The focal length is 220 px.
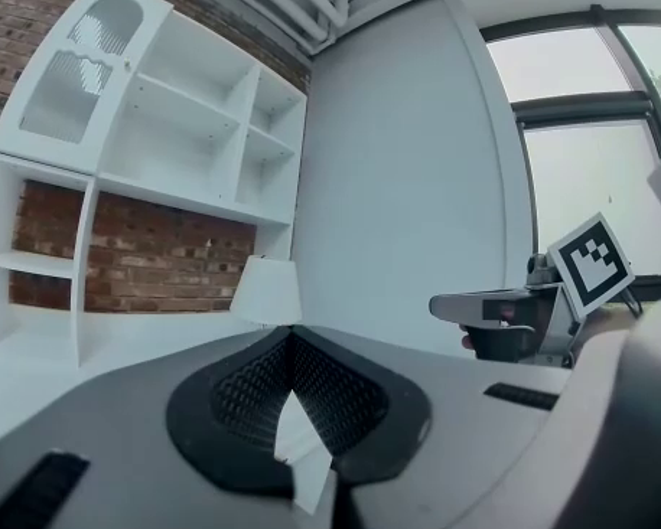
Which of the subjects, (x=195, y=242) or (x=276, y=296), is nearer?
(x=276, y=296)

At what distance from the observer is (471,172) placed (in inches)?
30.13

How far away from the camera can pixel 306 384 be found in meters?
0.103

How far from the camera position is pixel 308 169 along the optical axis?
1254 mm

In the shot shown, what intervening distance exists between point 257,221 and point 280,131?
1.602 feet

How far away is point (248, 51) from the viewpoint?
83.5 cm

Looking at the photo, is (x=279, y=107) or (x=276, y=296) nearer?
(x=276, y=296)

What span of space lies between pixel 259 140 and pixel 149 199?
18.76 inches

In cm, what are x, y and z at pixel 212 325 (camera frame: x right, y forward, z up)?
(-48.5, 84.0, -27.5)

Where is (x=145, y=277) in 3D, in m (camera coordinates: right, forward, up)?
(-0.696, 0.654, -0.078)

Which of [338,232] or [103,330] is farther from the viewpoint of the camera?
[338,232]

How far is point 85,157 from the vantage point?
0.260 meters

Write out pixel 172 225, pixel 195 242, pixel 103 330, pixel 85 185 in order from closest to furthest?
pixel 85 185
pixel 103 330
pixel 172 225
pixel 195 242

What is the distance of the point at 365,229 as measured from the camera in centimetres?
102.9

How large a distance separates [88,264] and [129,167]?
1.245ft

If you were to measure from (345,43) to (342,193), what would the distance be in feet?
3.880

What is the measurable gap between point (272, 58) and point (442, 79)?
1039mm

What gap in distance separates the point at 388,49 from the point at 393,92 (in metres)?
0.360

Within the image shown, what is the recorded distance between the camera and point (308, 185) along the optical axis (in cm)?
125.3

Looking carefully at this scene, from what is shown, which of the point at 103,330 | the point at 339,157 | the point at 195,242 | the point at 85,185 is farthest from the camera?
the point at 339,157

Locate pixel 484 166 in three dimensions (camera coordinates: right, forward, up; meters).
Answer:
(0.615, 0.735, 0.350)

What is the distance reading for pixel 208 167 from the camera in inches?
28.58

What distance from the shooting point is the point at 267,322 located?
0.547 meters
